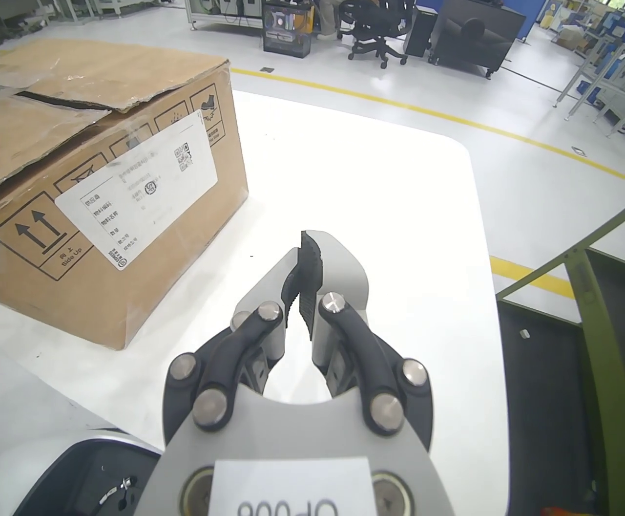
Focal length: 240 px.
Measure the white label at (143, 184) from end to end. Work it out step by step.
True size ≈ 13.0 cm
Opposite edges: (86, 236), (205, 129)
Apparent size = √((205 - 86)² + (236 - 129)²) = 160 px
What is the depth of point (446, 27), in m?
2.275
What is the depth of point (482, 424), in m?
0.203
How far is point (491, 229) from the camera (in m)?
1.202
